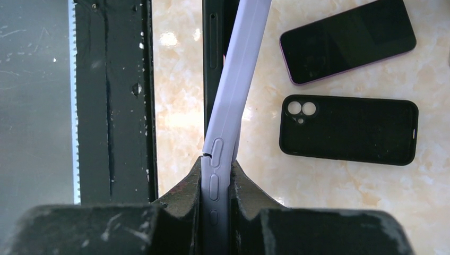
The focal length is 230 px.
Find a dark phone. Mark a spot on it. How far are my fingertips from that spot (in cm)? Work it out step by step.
Where the fingertips would meet: at (218, 160), depth ~ 14.9 cm
Dark phone: at (347, 40), depth ~ 27.6 cm
Ahead = object depth - fingertip depth = 27.6 - 14.9 = 12.7 cm
Right of the fingertips ~ 15.3 cm
Down from the fingertips ~ -12.8 cm
Total distance = sqrt(ahead**2 + right**2 + down**2) = sqrt(12.7**2 + 15.3**2 + (-12.8)**2) = 23.6 cm
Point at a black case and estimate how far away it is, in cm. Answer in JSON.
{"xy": [347, 130], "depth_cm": 27.7}
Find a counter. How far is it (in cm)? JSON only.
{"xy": [329, 196], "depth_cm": 28.3}
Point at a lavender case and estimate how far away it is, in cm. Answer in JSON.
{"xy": [233, 80], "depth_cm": 8.1}
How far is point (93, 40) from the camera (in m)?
0.351
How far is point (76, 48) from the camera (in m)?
0.357
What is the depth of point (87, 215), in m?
0.034
